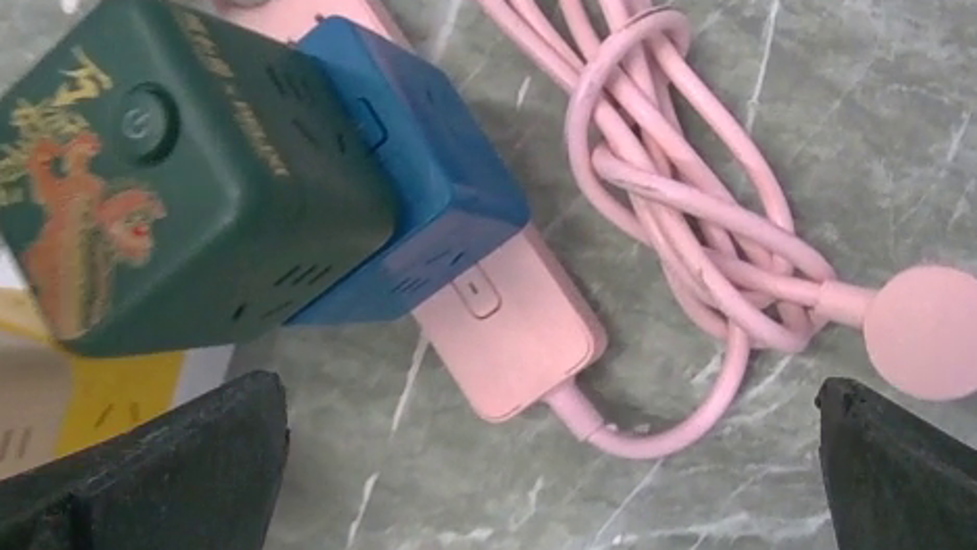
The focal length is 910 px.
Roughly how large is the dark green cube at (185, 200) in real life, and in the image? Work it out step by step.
Real size ≈ 7.2 cm
Edges: (78, 23), (264, 329)
Size in the image = √((264 - 78)² + (329 - 23)²) = 358 px
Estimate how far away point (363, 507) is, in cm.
30.7
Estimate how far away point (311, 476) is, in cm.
31.1
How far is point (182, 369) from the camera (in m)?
0.27
